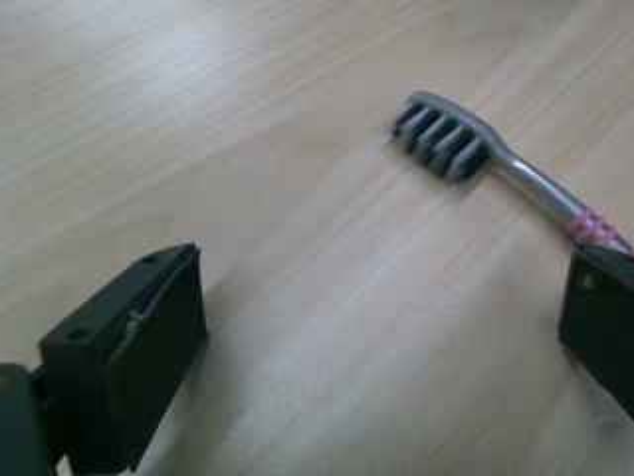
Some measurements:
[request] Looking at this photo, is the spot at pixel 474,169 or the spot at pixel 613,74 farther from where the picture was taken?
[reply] The spot at pixel 613,74.
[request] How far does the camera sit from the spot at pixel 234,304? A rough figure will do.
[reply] 11 cm.
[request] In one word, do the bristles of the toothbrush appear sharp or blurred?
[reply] Blurred
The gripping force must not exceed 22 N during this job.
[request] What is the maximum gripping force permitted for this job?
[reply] 22 N
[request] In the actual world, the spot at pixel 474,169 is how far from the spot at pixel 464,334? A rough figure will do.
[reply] 4 cm.
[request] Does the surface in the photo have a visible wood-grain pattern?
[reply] Yes, it does.
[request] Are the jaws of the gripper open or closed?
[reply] The jaws of the gripper are open.
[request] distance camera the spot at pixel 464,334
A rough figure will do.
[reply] 10 cm.
